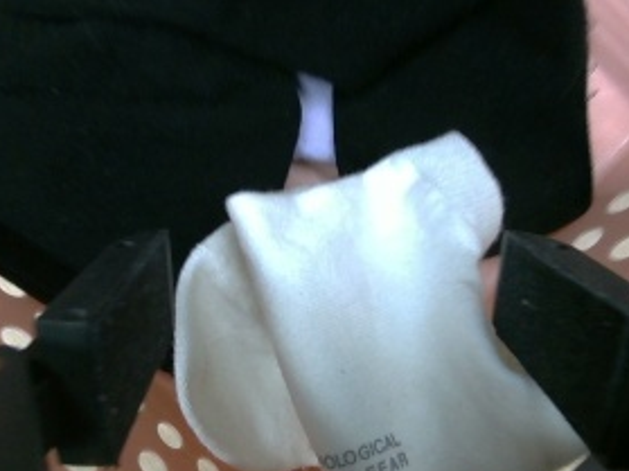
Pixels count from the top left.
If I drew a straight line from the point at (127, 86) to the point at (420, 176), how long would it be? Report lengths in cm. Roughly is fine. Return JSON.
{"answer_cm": 8}

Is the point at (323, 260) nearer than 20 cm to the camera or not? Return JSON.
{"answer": true}

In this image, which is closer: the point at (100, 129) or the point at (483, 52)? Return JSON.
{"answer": "point at (100, 129)"}

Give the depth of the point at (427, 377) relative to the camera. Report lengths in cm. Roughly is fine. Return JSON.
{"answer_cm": 9}

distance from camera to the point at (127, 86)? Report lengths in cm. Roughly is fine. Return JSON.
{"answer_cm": 12}

